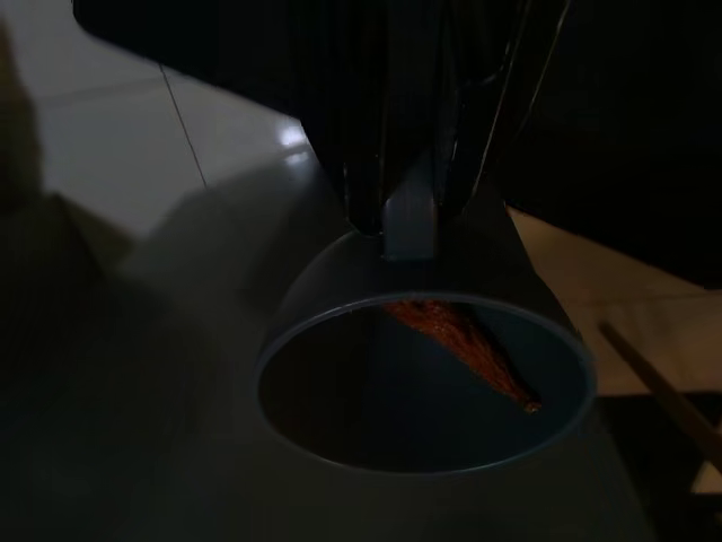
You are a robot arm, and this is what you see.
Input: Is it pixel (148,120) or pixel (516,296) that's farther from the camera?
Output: pixel (148,120)
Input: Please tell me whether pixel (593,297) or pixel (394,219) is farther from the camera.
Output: pixel (593,297)
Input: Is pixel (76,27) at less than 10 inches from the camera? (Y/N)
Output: N
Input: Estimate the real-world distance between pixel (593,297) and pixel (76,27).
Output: roughly 40.8 inches
